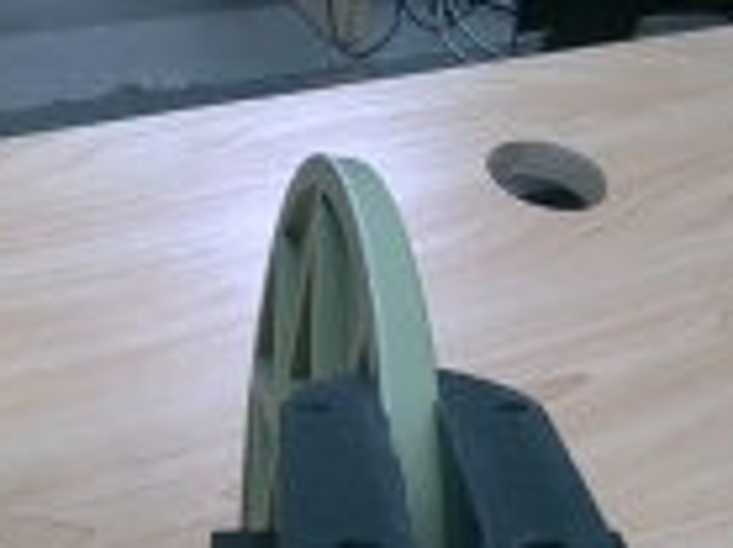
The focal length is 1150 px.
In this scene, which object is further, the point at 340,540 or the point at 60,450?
the point at 60,450

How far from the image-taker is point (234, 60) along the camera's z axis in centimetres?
170.6

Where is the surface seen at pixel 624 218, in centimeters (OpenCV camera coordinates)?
(10.0, -2.0, 45.9)

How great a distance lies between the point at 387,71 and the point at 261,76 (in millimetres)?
191

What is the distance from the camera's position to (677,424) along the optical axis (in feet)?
1.213

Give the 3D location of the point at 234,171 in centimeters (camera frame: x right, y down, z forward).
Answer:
(-5.1, -3.8, 44.0)

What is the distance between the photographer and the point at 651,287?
426mm

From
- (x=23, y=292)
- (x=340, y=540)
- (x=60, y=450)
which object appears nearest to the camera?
(x=340, y=540)

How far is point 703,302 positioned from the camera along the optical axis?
42.4cm

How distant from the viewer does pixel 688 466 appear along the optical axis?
35.6 cm

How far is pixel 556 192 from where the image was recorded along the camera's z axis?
46.7cm

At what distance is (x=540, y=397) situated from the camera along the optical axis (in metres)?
0.369

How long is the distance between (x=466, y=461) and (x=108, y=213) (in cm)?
33.2

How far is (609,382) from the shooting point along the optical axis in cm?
38.1

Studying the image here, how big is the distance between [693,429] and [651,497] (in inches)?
1.47

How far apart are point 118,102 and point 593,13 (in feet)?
2.103
